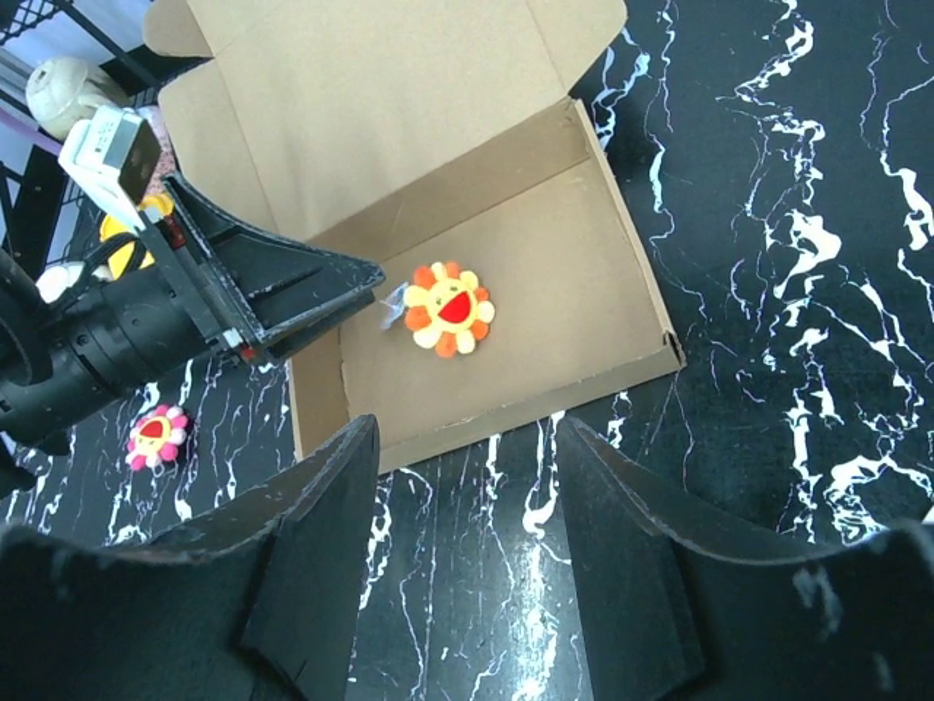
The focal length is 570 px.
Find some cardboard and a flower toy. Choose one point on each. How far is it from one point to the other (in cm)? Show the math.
Cardboard: pixel (406, 135), depth ≈ 42.2 cm
Flower toy: pixel (448, 314), depth ≈ 42.6 cm
Gap in the image plane ≈ 13.7 cm
Depth gap = 42.6 − 42.2 = 0.4 cm
Straight-line distance = √(gap in the image plane² + depth gap²) = √(13.7² + 0.4²) = 13.7 cm
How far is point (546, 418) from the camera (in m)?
0.39
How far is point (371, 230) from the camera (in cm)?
45.8
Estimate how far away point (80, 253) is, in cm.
70.8
